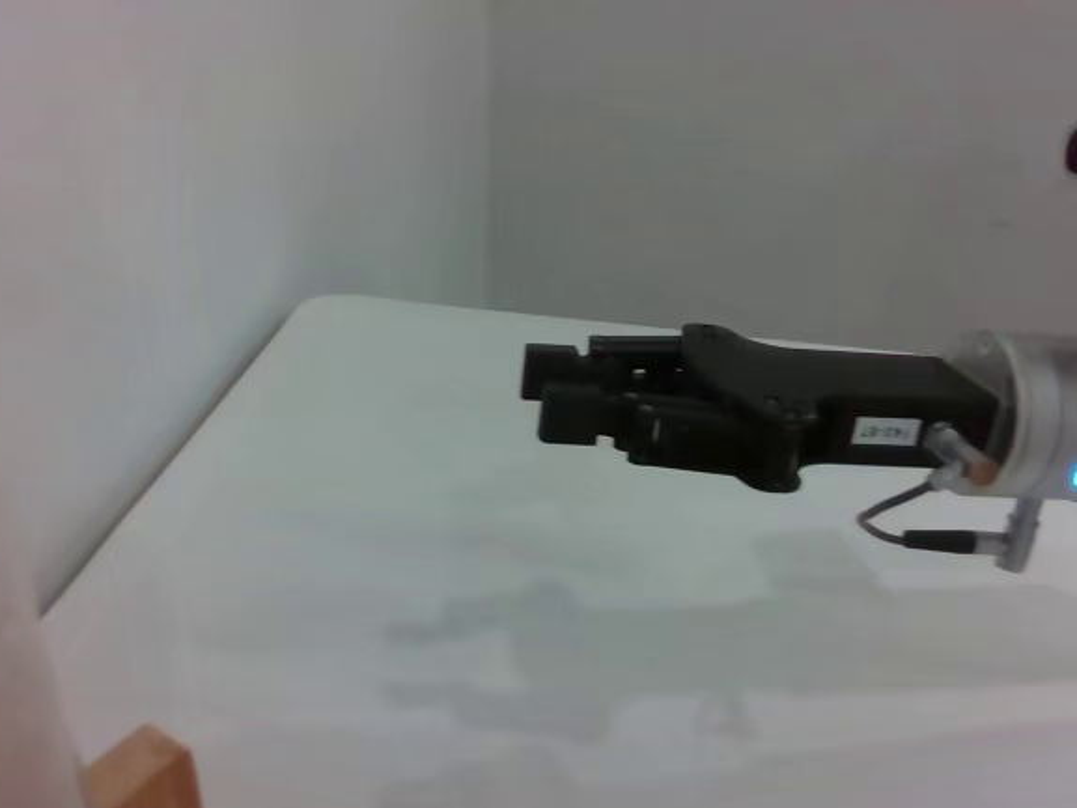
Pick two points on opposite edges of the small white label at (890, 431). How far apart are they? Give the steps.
Real size: about 2.1 cm
Edges: (856, 430), (919, 433)
Size in pixels = sqrt((919 - 856)^2 + (433 - 430)^2) = 63 px
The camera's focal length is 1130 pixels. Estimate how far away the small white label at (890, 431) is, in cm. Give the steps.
Distance from the camera = focal length * real size / size in pixels = 1130 * 2.1 / 63 = 37.7 cm
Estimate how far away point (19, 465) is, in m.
0.455
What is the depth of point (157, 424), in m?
0.557
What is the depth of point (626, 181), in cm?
104.7
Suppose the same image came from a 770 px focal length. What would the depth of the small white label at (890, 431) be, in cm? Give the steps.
Distance from the camera = focal length * real size / size in pixels = 770 * 2.1 / 63 = 25.7 cm
